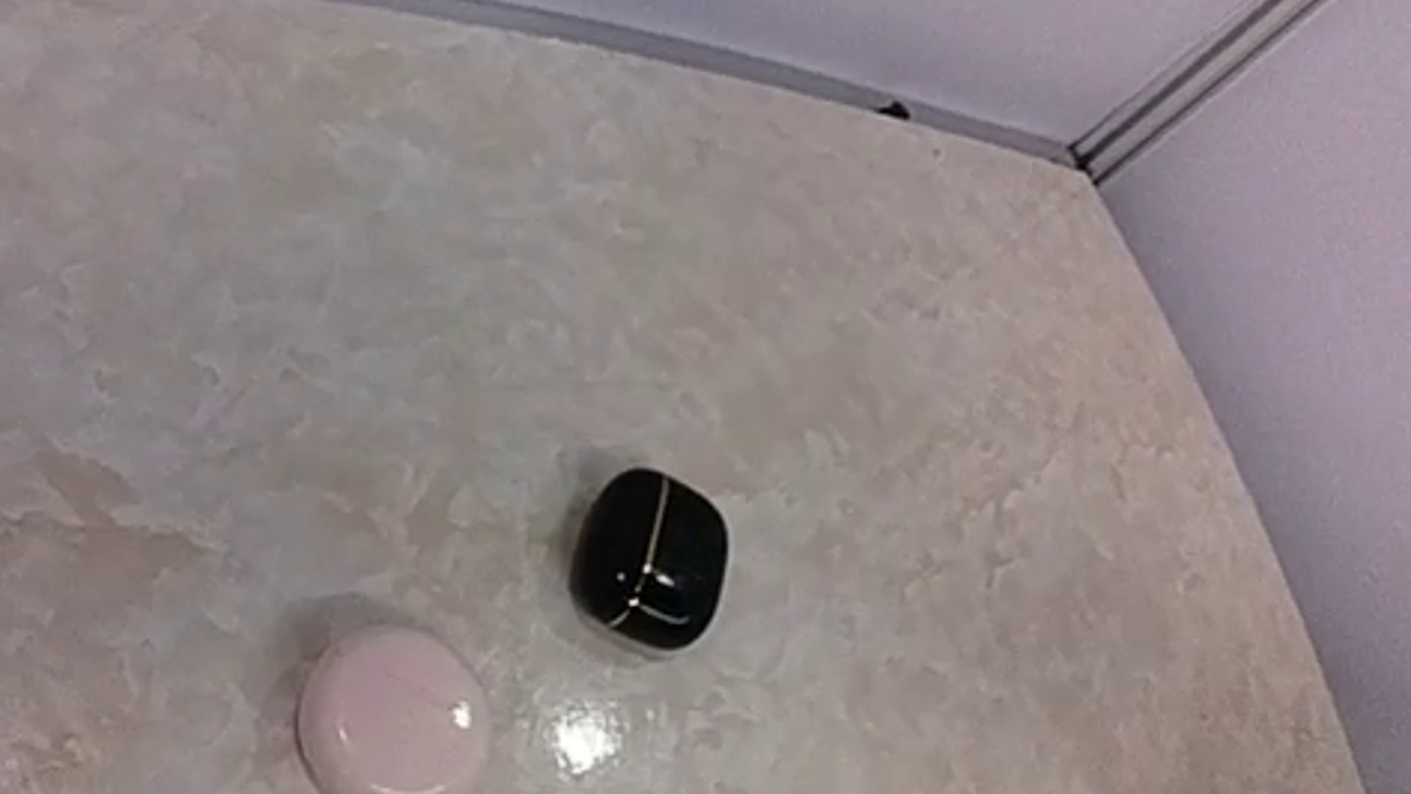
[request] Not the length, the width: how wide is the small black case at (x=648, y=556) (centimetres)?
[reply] Maybe 4.6 centimetres.
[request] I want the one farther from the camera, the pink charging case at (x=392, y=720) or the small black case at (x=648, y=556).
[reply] The small black case is deeper.
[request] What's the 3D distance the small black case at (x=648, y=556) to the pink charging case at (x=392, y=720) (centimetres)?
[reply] approx 9.3 centimetres
